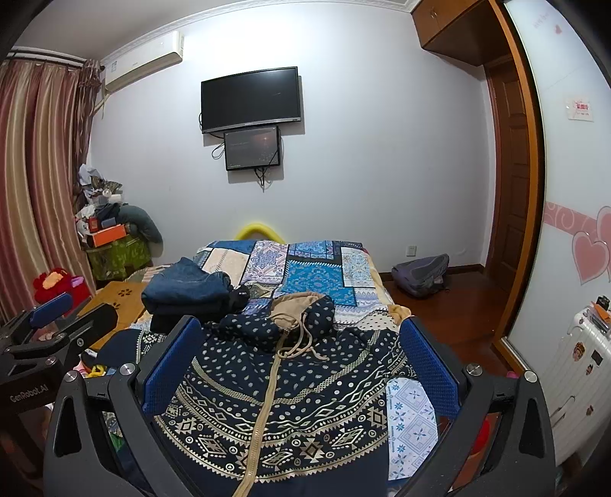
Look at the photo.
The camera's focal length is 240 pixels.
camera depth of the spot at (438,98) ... 1.35 meters.
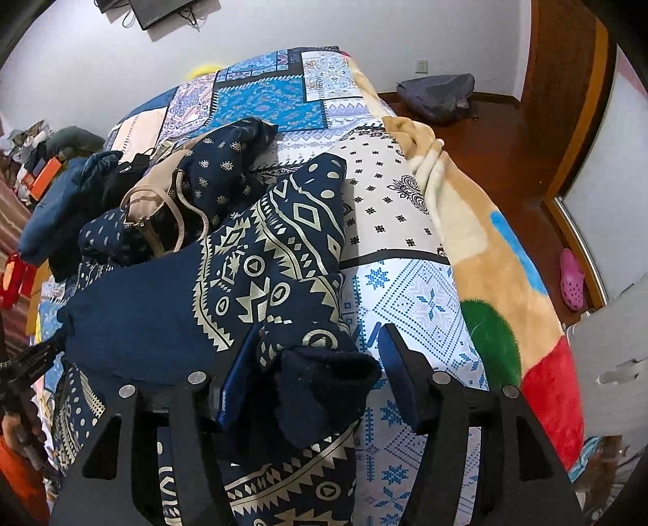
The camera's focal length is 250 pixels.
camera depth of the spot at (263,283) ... 0.13 meters.
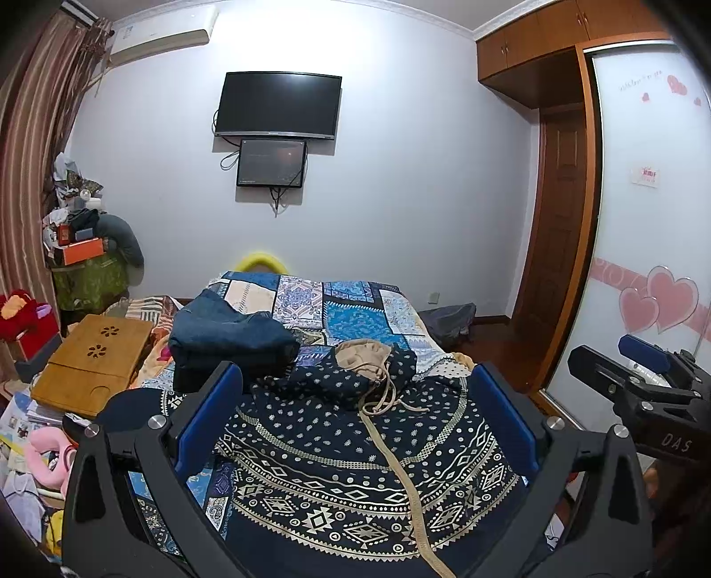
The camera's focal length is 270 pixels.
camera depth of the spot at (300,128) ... 1.36 meters.
